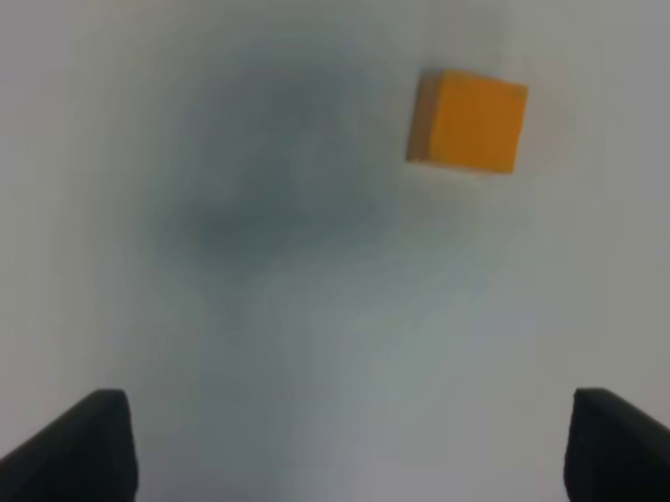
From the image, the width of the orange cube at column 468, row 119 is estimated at 2.1 inches.
